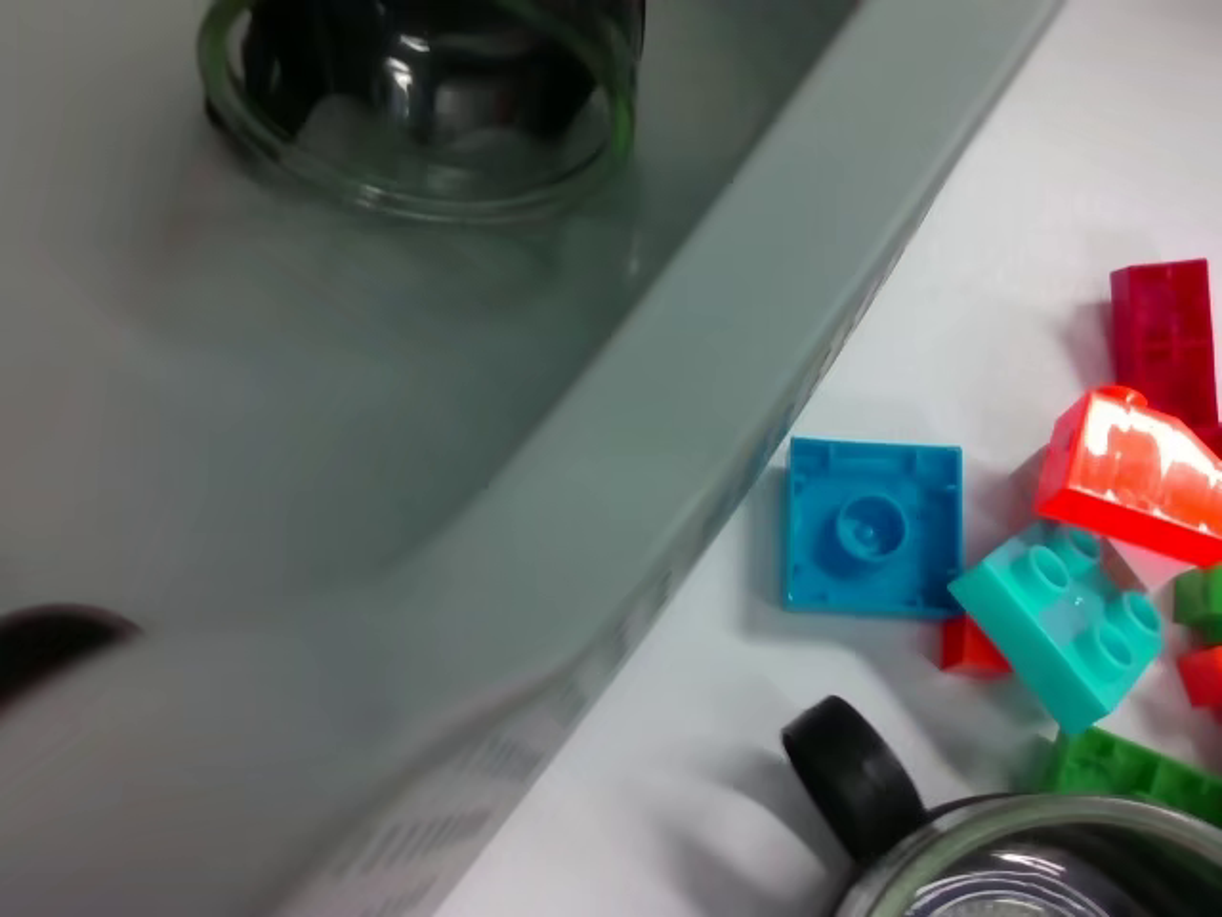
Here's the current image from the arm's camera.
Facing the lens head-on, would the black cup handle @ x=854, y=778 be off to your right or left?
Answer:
left
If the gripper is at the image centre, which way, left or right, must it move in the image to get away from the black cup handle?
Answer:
left
